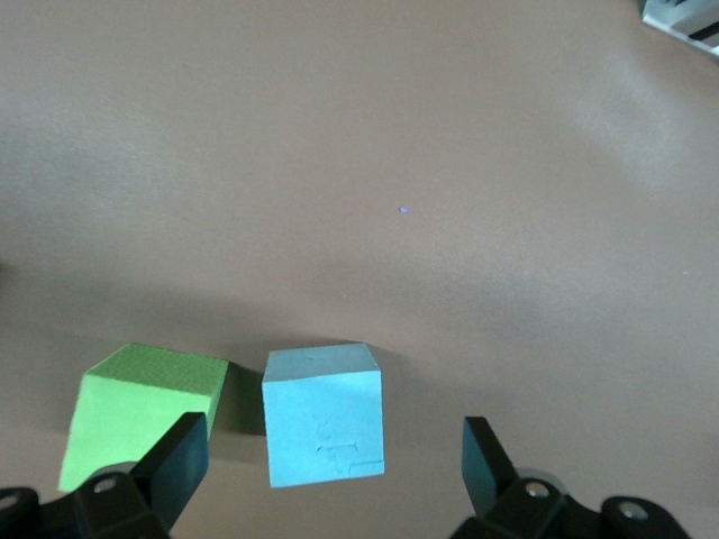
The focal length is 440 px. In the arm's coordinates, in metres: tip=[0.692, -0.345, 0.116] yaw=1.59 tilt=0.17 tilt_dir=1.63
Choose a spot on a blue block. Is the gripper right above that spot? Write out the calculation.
Blue block: at (320, 392)
Spot straight below the gripper: (323, 386)
Error right in the image ≈ -0.001 m
Error up in the image ≈ -0.003 m
Image right, in the arm's axes = (cos(yaw), sin(yaw)) = (cos(1.59), sin(1.59)) = (-0.019, 1.000)
Image up, in the arm's axes = (-sin(yaw), cos(yaw)) = (-1.000, -0.019)
Move = error right · image right + error up · image up = -0.001 · (-0.019, 1.000) + (-0.003) · (-1.000, -0.019) = (0.003, -0.001) m
New position = tip + move = (0.692, -0.345) + (0.003, -0.001) = (0.695, -0.346) m
Length of the move = √(0.003² + (-0.001)²) = 0.003 m
Lined up (within 0.02 m)? 0.003 < 0.02, so yes
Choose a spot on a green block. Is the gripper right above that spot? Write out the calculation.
Green block: at (136, 393)
Spot straight below the gripper: (323, 386)
Error right in the image ≈ -0.091 m
Error up in the image ≈ 0.004 m
Image right, in the arm's axes = (cos(yaw), sin(yaw)) = (cos(1.59), sin(1.59)) = (-0.019, 1.000)
Image up, in the arm's axes = (-sin(yaw), cos(yaw)) = (-1.000, -0.019)
Move = error right · image right + error up · image up = -0.091 · (-0.019, 1.000) + 0.004 · (-1.000, -0.019) = (-0.002, -0.091) m
New position = tip + move = (0.692, -0.345) + (-0.002, -0.091) = (0.690, -0.436) m
Length of the move = √((-0.002)² + (-0.091)²) = 0.091 m
Lined up (within 0.02 m)? 0.091 ≥ 0.02, so no
